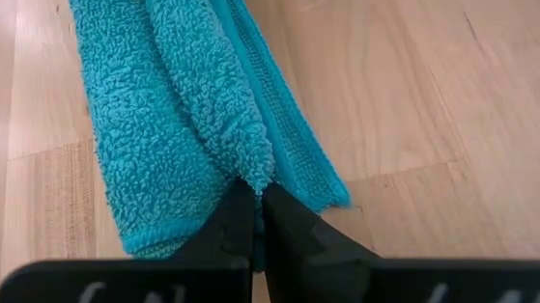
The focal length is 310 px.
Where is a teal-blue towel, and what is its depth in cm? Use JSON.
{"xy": [199, 123], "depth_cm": 10.3}
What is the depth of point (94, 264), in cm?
3.3
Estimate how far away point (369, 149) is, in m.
0.11
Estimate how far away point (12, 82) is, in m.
0.16
